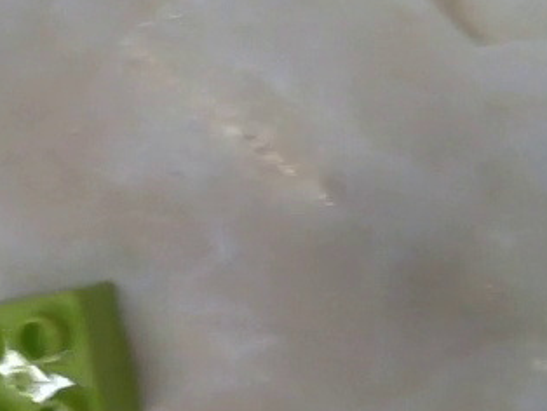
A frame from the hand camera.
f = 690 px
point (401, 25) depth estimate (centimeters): 14.1
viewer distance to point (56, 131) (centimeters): 15.3
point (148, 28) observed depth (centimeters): 15.0
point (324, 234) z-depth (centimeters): 14.4
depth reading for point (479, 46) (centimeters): 13.9
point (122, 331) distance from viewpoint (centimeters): 15.0
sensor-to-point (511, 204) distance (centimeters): 13.8
